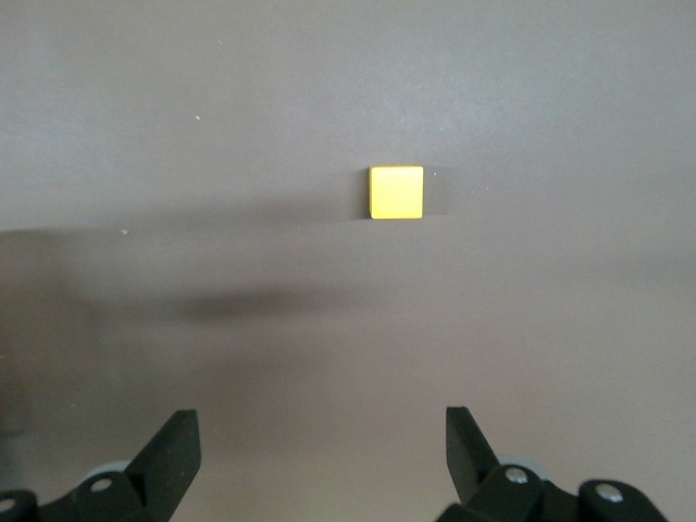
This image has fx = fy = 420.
<question>Does this frame include the tape? (Y/N)</question>
<answer>N.</answer>
<question>Quick one: depth of the block, in cm? Digits only.</question>
<answer>41.0</answer>
